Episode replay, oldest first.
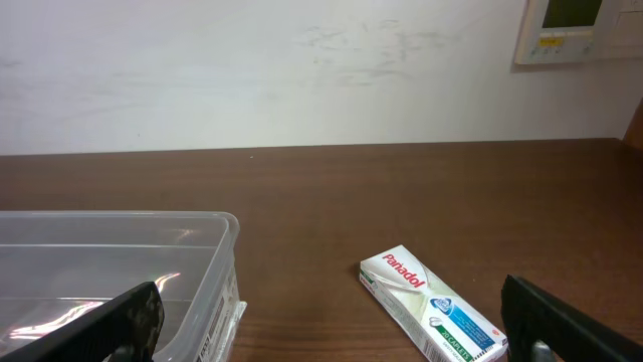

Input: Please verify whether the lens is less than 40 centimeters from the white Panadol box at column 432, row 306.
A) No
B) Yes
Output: B
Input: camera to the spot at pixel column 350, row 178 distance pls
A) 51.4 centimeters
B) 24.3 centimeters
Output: A
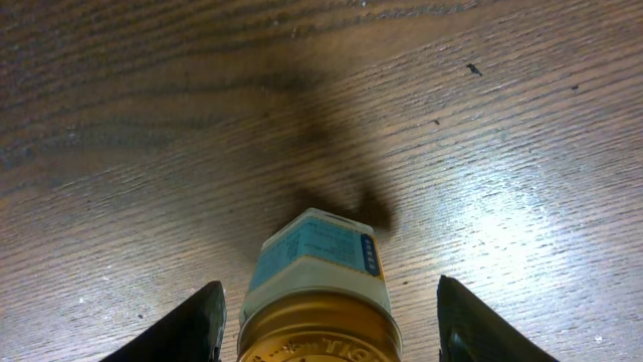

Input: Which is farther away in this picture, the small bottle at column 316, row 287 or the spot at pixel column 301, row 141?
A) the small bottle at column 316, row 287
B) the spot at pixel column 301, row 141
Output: B
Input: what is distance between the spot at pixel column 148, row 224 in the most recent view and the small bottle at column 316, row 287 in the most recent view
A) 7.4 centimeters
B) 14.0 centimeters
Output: A
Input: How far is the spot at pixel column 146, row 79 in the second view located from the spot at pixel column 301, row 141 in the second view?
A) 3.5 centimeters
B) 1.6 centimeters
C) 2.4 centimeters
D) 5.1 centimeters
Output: D
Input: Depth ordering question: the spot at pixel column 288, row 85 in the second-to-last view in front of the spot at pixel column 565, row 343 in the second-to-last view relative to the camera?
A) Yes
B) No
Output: B
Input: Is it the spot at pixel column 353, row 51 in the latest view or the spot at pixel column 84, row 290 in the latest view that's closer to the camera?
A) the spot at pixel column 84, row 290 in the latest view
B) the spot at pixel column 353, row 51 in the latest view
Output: B
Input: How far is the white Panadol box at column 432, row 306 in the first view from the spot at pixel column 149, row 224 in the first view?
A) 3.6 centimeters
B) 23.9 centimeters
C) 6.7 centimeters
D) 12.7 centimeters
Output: B
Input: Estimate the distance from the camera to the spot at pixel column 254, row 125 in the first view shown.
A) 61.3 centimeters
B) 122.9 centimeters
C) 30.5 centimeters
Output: A
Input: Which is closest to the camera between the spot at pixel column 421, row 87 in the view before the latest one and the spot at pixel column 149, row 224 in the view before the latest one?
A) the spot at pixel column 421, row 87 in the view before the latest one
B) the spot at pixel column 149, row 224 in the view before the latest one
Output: B
